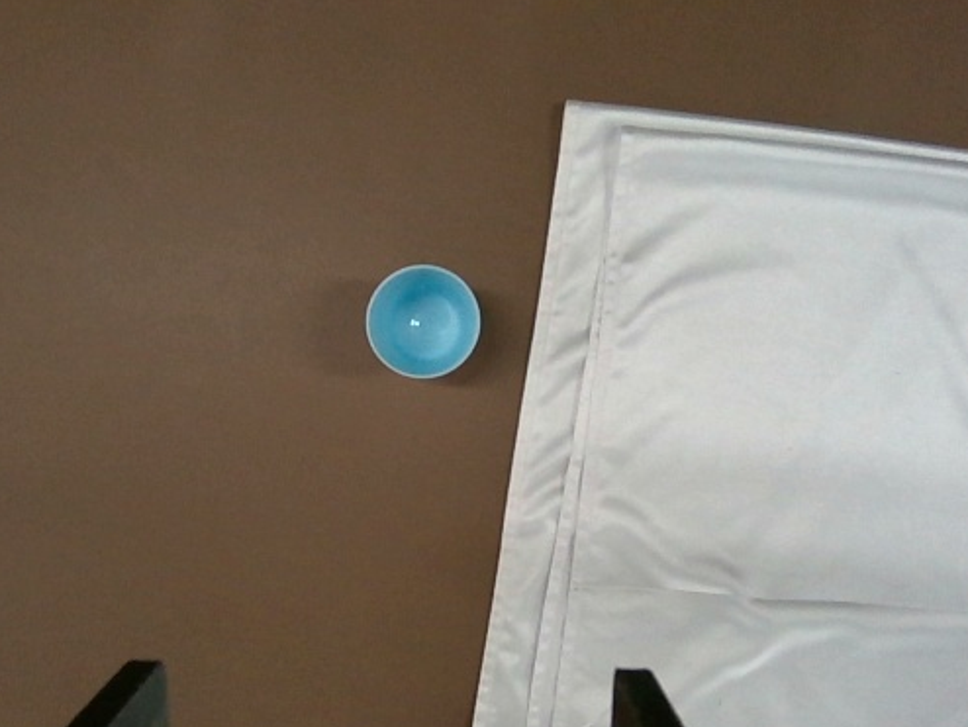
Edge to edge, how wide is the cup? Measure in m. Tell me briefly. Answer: Roughly 0.085 m.
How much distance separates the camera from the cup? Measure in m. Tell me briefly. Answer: Estimated at 0.587 m.
